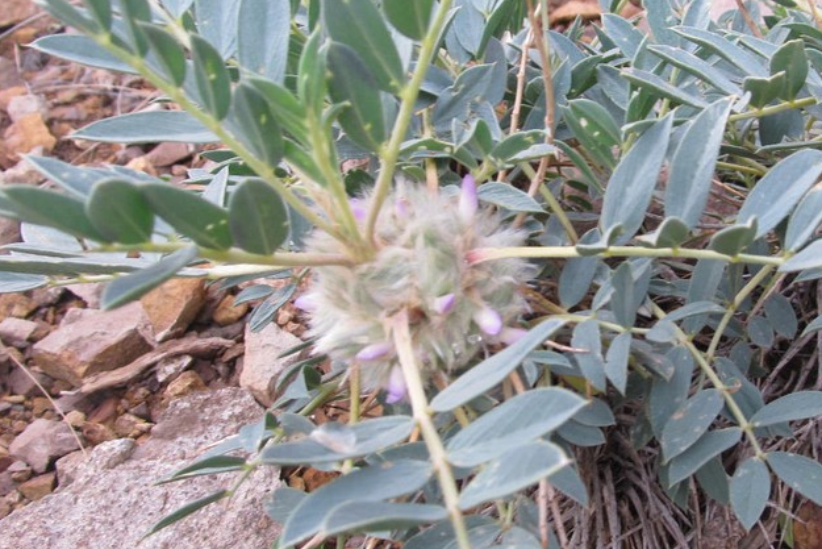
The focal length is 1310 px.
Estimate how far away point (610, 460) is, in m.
0.434
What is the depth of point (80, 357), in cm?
53.7
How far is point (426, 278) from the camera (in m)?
0.329
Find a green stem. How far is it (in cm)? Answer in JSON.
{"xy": [438, 457], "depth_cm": 29.1}
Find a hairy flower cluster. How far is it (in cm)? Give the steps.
Position in the image: (420, 286)
Edge pixels: (318, 350), (514, 231)
Span in the image = √((514 − 318)² + (350 − 231)²) = 229 px
Actual span ≈ 5.9 cm
Distance from the camera = focal length × actual span / span in the image = 1310 × 5.9 / 229 = 33.8 cm
